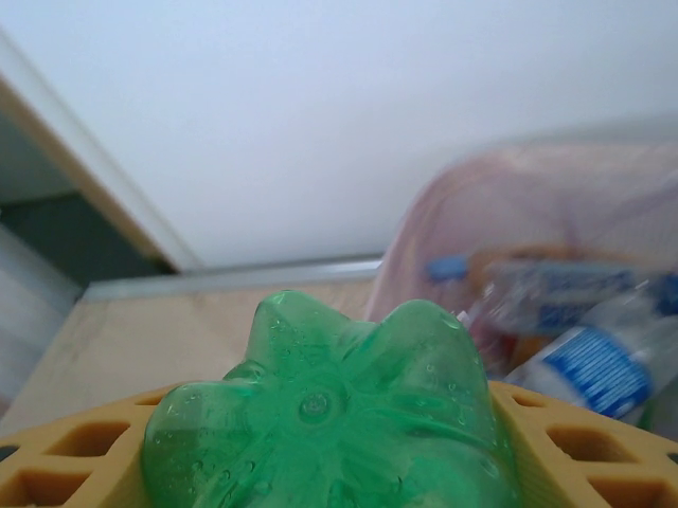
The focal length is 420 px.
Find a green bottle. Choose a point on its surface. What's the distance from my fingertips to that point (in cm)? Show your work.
Where the fingertips would meet: at (339, 401), depth ≈ 9.4 cm
Green bottle: at (342, 412), depth ≈ 6.7 cm
Ahead = object depth − fingertip depth = 6.7 − 9.4 = -2.7 cm
Right of the fingertips ≈ 0.0 cm
Down from the fingertips ≈ -0.8 cm
Straight-line distance = √(ahead² + right² + down²) = √((-2.7)² + 0.0² + (-0.8)²) = 2.8 cm
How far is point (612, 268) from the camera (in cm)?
30.5
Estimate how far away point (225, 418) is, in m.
0.067
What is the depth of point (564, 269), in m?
0.302
